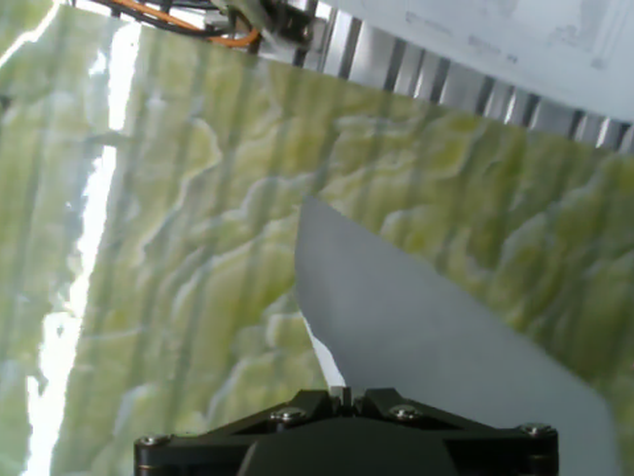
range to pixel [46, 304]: 544 millimetres
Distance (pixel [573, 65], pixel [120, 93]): 379 millimetres
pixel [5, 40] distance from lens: 529 millimetres
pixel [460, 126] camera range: 491 millimetres
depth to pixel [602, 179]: 482 millimetres
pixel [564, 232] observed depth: 489 millimetres
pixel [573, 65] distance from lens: 475 millimetres
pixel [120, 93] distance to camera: 522 millimetres
